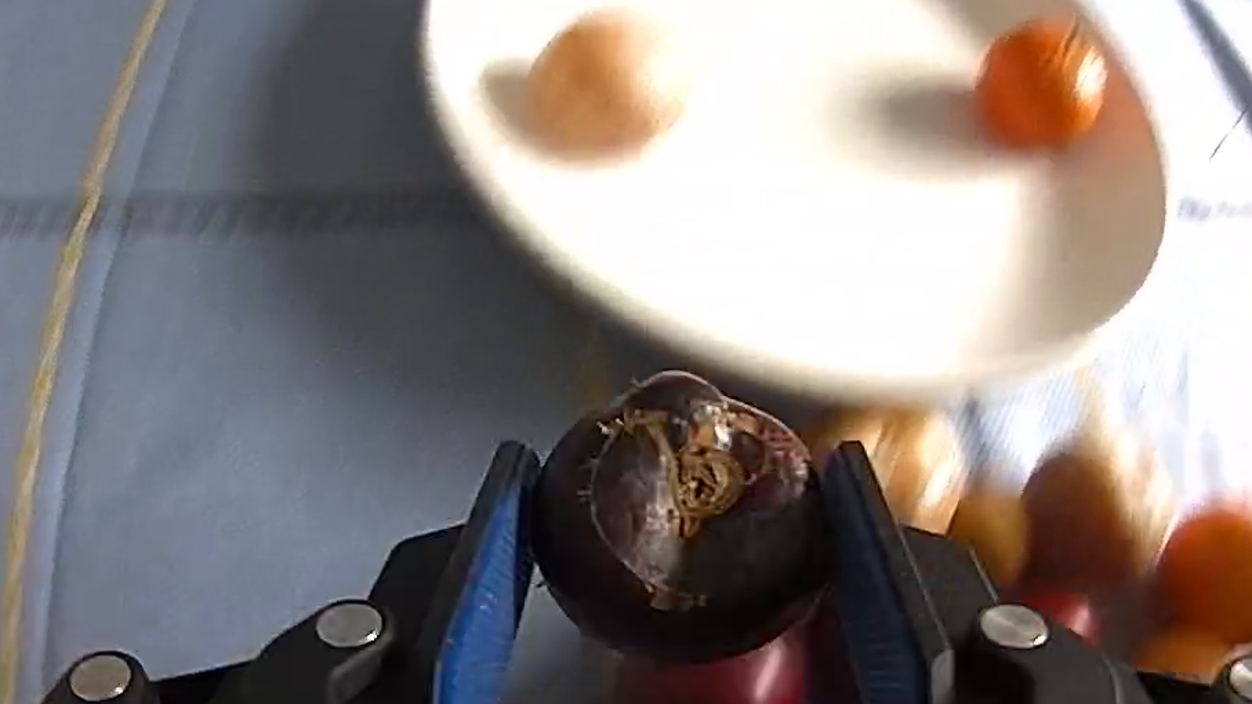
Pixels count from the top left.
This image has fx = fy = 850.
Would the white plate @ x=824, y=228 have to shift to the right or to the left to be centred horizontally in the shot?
left

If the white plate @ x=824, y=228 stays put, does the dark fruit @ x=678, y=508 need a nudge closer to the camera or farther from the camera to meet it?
farther

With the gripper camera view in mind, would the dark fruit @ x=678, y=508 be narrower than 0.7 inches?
no

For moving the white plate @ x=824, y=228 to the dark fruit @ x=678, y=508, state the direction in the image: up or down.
down

